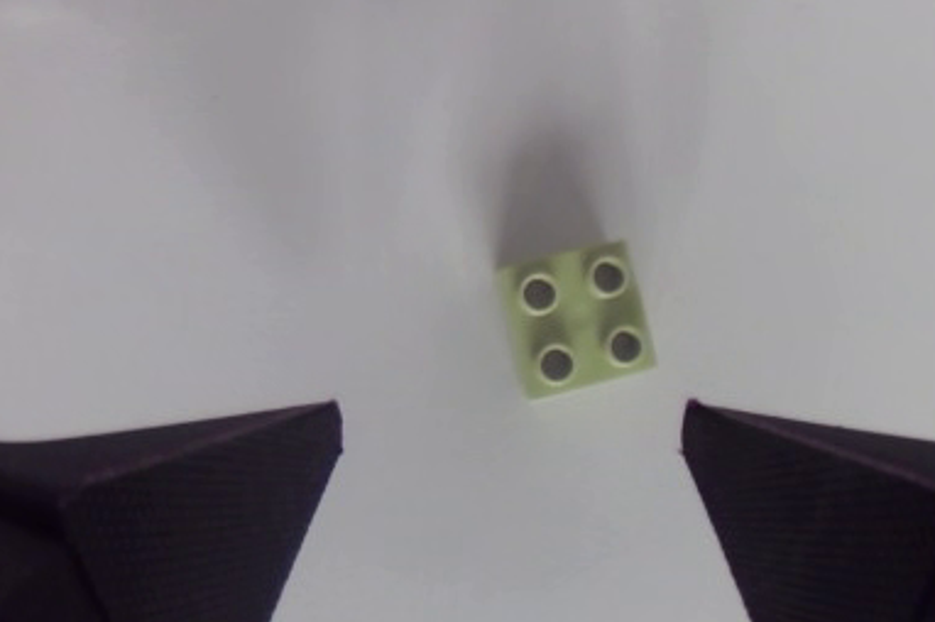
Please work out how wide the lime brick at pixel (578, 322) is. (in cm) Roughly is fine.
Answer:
I'd say 3 centimetres.
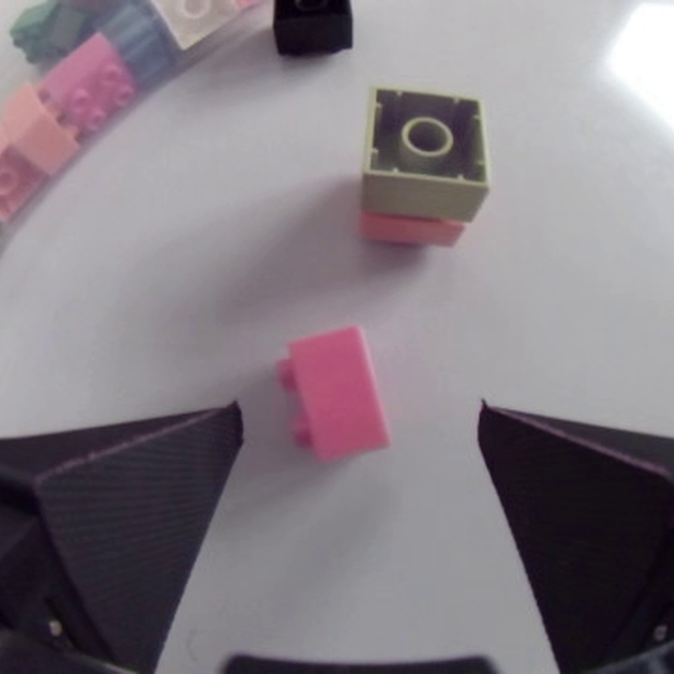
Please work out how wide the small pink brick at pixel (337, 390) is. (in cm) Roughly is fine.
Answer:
I'd say 2 centimetres.
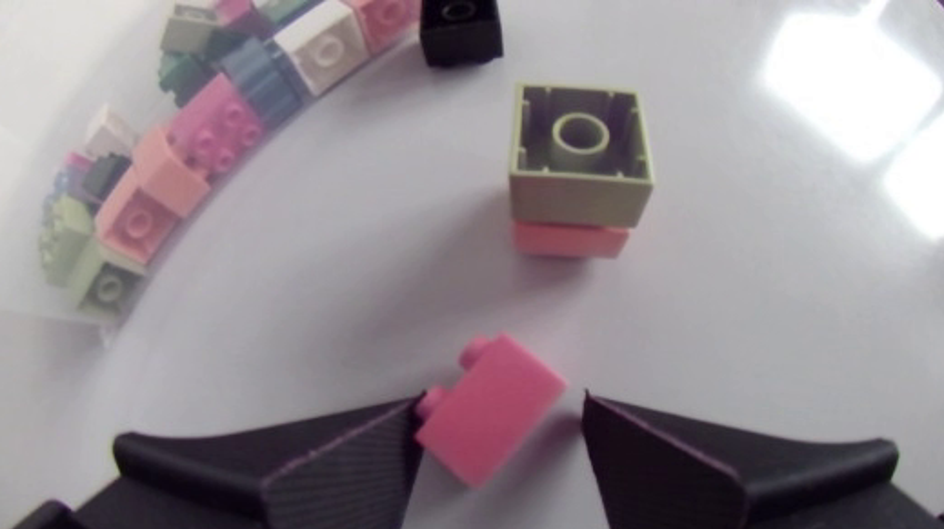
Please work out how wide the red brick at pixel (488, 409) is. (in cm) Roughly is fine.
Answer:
I'd say 2 centimetres.
